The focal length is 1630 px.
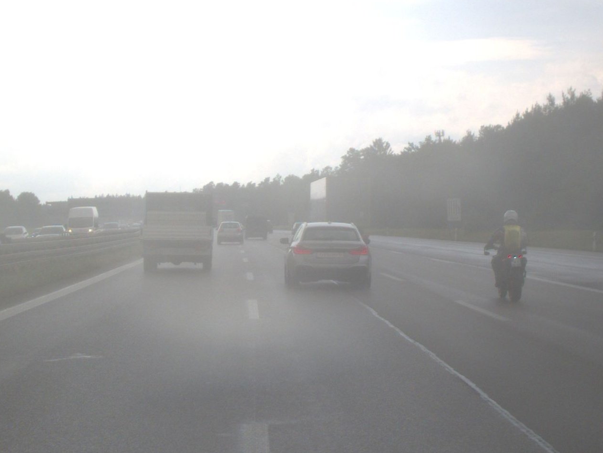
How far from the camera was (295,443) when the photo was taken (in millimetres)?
11583

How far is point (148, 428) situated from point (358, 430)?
1.57 m

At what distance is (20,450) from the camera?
435 inches

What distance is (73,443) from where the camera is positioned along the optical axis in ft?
37.1

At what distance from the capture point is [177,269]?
45367mm

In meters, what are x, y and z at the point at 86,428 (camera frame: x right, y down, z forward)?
(-1.62, 1.51, 12.26)

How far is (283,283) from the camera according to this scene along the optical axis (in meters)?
34.0

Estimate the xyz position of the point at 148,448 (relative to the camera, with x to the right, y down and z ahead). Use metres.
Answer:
(-1.04, 1.50, 11.09)

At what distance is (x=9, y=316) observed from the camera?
1000 inches

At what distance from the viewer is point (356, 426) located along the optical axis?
482 inches

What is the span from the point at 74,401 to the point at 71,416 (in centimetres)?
124

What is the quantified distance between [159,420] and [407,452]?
2.35 metres

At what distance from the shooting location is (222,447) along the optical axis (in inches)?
442

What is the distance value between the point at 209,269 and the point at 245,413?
32.3 m

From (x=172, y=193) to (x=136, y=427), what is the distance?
36.0 m

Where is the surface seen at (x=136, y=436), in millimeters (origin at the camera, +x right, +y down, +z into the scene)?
(-1198, 1510, 11821)

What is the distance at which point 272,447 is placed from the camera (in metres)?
11.2
